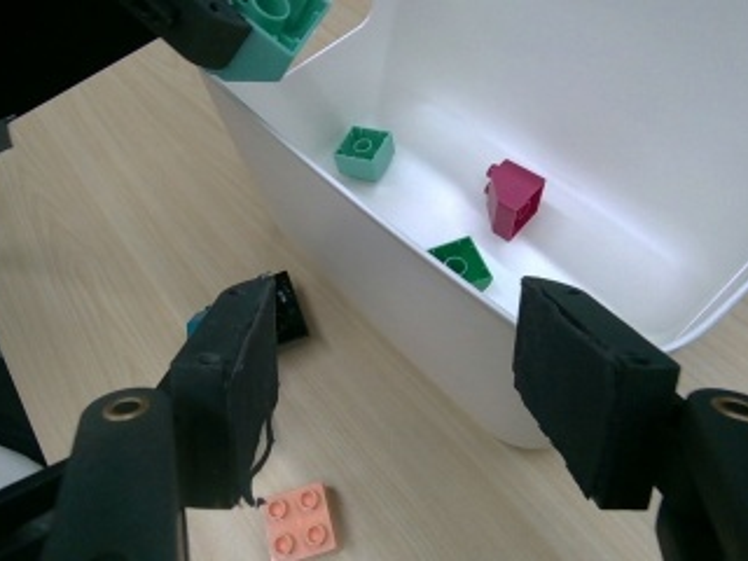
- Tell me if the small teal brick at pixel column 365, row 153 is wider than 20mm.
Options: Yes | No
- Yes
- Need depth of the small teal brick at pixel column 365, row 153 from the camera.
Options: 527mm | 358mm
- 358mm
